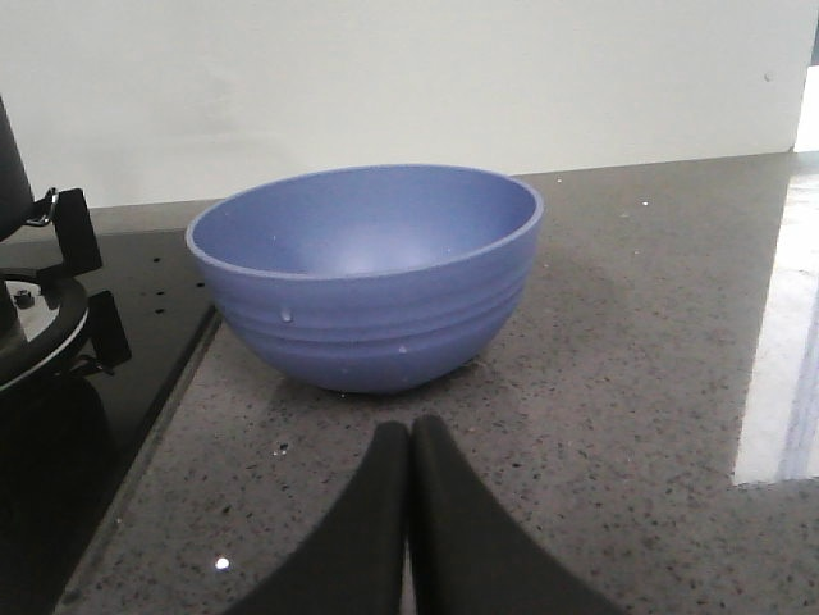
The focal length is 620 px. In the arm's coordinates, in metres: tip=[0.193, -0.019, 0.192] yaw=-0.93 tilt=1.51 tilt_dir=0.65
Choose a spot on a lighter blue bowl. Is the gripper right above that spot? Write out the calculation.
Lighter blue bowl: pixel (367, 278)
Spot straight below the gripper: below the picture
Error right in the picture ~ -0.014 m
Error up in the picture ~ 0.092 m
Picture right, in the arm's axes = (cos(yaw), sin(yaw)) = (cos(-0.93), sin(-0.93)) = (0.598, -0.802)
Picture up, in the arm's axes = (-sin(yaw), cos(yaw)) = (0.802, 0.598)
Move = error right * picture right + error up * picture up = -0.014 * (0.598, -0.802) + 0.092 * (0.802, 0.598) = (0.065, 0.066) m
New position = tip + move = (0.193, -0.019) + (0.065, 0.066) = (0.258, 0.047) m
Distance to move = sqrt(0.065**2 + 0.066**2) = 0.093 m
Lined up (within 0.02 m)? 0.093 >= 0.02, so no
